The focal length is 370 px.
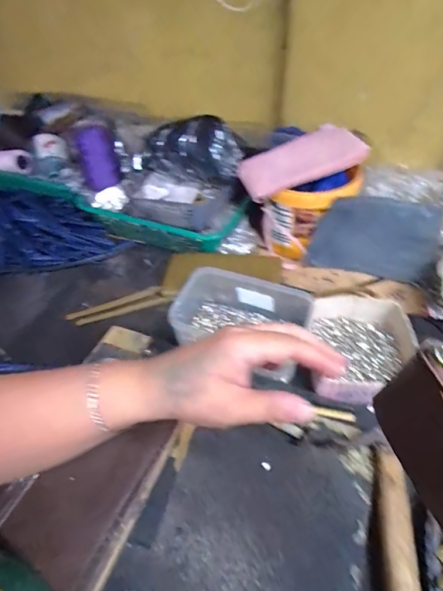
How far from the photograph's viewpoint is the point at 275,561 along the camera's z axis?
0.384 meters

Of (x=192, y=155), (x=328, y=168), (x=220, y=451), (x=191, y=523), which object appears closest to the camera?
(x=191, y=523)

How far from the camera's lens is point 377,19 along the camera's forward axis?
0.592 meters

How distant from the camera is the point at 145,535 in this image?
0.398m

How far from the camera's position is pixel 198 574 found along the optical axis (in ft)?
1.230

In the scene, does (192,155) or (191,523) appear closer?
(191,523)

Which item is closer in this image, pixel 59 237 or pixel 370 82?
pixel 370 82

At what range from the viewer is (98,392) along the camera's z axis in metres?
0.250

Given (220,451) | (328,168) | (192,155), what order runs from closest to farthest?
(220,451) → (328,168) → (192,155)

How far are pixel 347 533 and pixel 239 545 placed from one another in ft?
0.373

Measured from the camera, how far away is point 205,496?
42.8 centimetres

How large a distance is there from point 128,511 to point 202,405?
0.203m

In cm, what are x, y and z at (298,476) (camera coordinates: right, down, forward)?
(8.8, 20.8, 43.8)

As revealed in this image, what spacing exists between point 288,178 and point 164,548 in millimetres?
544

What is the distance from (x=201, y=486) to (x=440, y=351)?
0.325 meters

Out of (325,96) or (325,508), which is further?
(325,96)

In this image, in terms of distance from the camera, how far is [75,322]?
0.634m

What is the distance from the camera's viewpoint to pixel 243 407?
0.754ft

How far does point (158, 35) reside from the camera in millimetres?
940

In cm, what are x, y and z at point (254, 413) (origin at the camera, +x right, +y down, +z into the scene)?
(2.0, 7.2, 23.1)

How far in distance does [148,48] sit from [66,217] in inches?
20.91

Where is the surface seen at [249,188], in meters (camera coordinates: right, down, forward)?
(0.047, -0.182, 0.642)

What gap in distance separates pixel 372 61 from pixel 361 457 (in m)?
0.626
